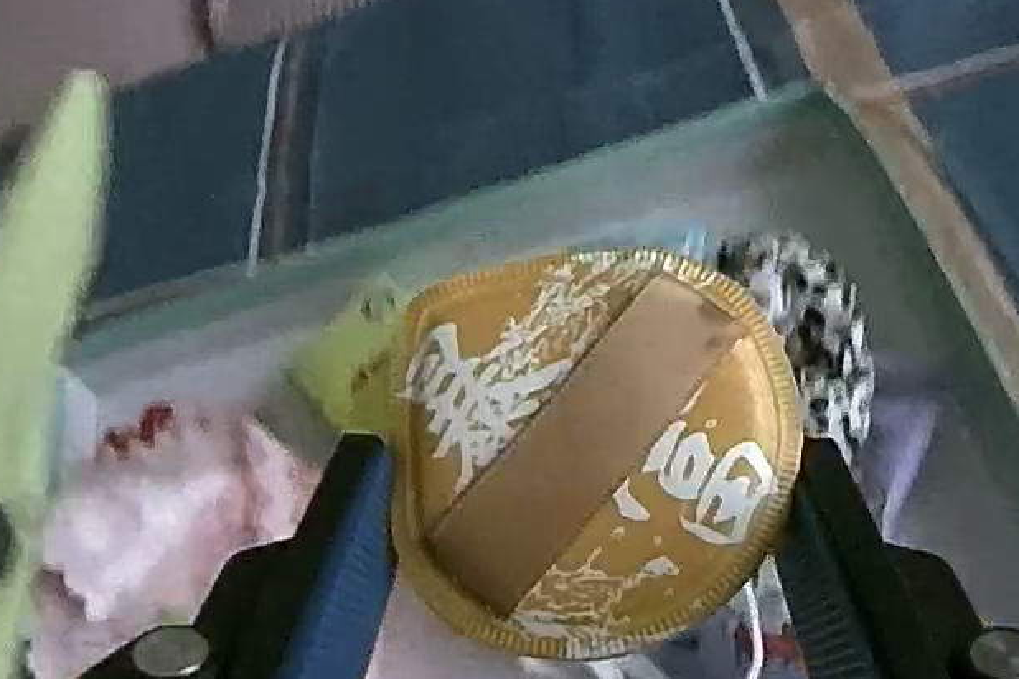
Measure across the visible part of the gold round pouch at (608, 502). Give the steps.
True span ~ 4.8 cm
Opposite edges: (514, 260), (662, 639)
Span in the image = sqrt((662 - 514)**2 + (639 - 260)**2) = 407 px
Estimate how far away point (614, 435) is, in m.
0.109
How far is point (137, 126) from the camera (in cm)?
45.3
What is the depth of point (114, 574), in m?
0.235
